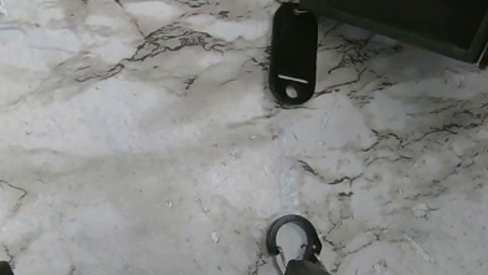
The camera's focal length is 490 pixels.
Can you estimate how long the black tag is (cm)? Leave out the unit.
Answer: 4.7
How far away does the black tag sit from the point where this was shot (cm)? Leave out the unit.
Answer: 21.8
